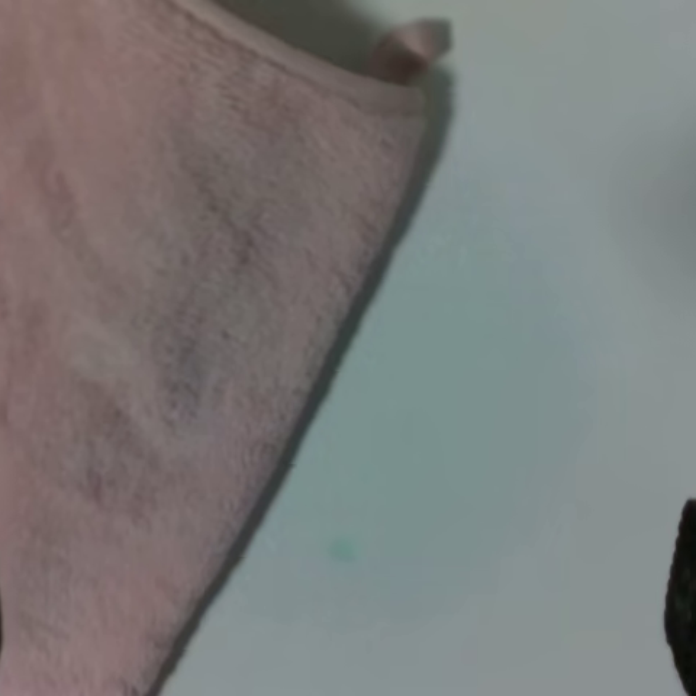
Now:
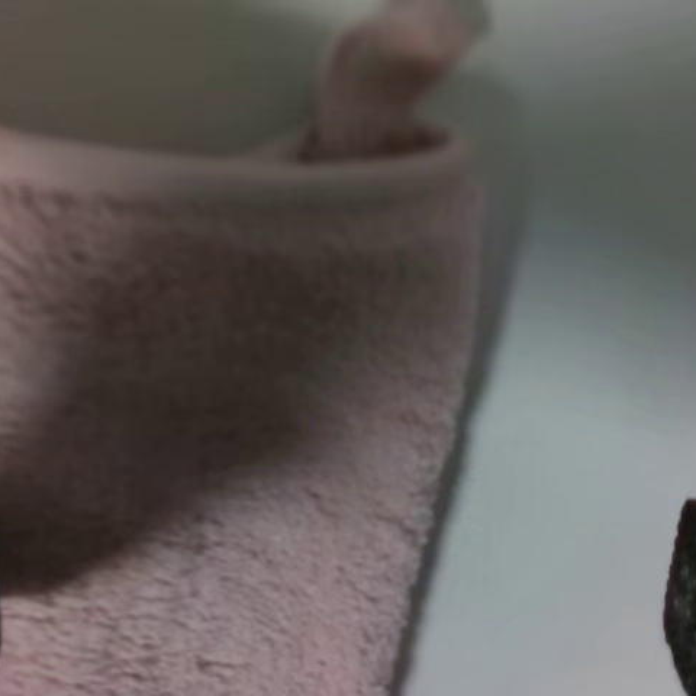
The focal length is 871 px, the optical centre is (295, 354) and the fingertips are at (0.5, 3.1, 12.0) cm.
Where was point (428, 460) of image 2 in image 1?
[365, 245]
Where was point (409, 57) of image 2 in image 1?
[411, 54]
